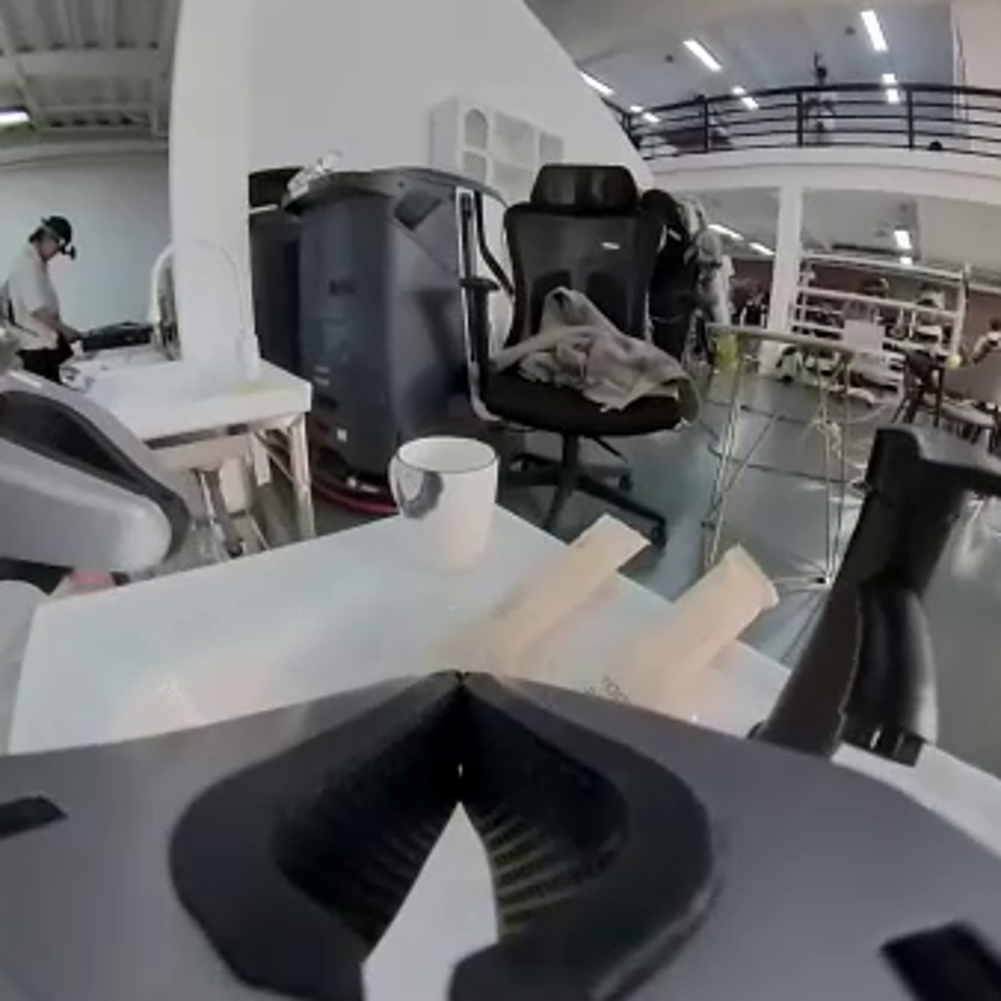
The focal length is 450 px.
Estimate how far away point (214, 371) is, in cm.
109.3
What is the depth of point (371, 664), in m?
0.262
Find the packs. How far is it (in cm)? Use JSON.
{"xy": [558, 590], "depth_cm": 30.1}
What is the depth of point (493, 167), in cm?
259.1
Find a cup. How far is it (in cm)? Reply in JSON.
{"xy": [442, 499], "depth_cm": 31.0}
